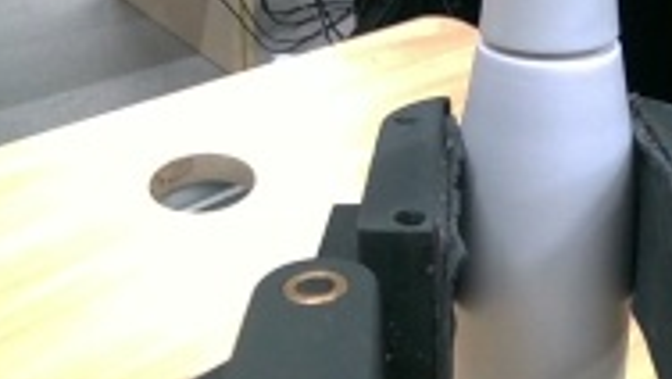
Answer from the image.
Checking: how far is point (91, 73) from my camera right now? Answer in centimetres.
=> 167.7 centimetres.
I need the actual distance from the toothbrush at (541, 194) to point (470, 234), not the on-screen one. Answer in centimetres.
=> 1.2 centimetres.
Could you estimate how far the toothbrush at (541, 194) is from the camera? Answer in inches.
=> 3.5 inches.
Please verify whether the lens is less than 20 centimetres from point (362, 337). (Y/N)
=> Y.
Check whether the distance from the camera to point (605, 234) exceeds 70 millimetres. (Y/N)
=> Y.
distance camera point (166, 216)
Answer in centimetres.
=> 36.7 centimetres.
